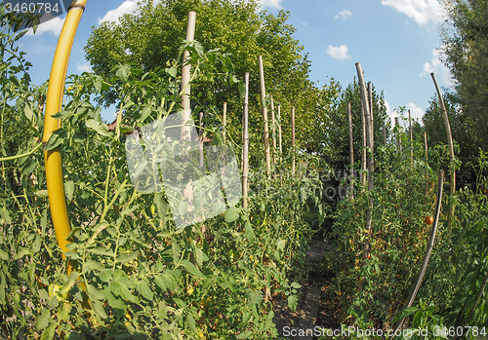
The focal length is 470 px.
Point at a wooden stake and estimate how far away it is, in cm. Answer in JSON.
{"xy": [368, 160], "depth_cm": 365.5}
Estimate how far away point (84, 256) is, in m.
1.82
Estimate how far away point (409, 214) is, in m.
3.66
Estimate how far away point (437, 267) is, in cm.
322.9
